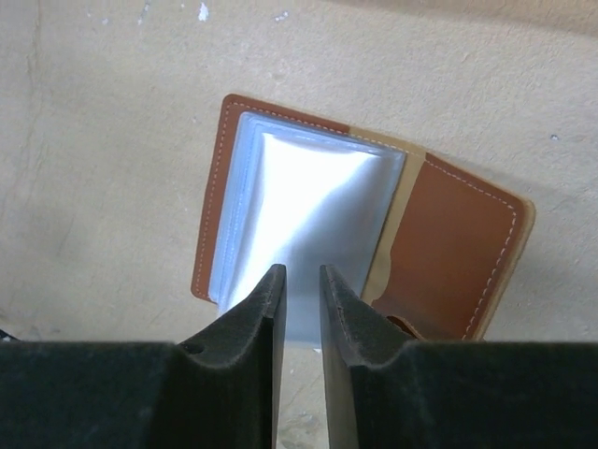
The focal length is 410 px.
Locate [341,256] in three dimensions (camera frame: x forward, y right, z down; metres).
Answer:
(0.176, 0.018, 0.014)

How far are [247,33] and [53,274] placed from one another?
0.615 ft

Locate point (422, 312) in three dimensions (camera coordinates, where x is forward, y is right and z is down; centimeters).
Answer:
(17.5, 5.4, 3.9)

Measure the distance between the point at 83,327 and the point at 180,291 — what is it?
8.3cm

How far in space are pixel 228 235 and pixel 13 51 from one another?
154 millimetres

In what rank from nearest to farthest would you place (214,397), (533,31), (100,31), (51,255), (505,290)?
(214,397) → (533,31) → (505,290) → (100,31) → (51,255)

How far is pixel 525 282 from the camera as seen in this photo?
16.4cm

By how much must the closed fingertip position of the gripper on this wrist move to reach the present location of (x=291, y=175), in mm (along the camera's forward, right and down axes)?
(21, -4, -38)

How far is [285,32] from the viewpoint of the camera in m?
0.170

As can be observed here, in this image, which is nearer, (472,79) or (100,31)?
(472,79)

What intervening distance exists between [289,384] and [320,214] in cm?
10.2

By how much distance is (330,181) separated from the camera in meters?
0.167

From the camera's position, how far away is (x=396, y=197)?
16.9 centimetres

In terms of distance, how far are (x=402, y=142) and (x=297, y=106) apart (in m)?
0.047

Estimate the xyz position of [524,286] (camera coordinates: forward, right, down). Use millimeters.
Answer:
(164, 93, 26)

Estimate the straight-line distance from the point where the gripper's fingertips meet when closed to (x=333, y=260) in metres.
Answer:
0.030

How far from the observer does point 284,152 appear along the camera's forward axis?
16.9 centimetres

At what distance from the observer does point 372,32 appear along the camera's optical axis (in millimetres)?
159

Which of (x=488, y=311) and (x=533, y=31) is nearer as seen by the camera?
(x=533, y=31)

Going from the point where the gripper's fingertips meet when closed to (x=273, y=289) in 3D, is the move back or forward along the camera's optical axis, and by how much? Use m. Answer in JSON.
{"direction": "back", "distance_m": 0.035}

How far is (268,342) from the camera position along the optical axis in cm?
8.2

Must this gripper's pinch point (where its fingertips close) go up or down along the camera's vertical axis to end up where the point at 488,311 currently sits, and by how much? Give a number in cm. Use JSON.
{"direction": "down", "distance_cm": 1.9}

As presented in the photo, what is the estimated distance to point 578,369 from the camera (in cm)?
3.2

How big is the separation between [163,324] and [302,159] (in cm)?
13.2

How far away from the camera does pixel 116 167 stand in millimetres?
215

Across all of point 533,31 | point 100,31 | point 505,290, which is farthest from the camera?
point 100,31

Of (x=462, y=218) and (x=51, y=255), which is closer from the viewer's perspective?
(x=462, y=218)
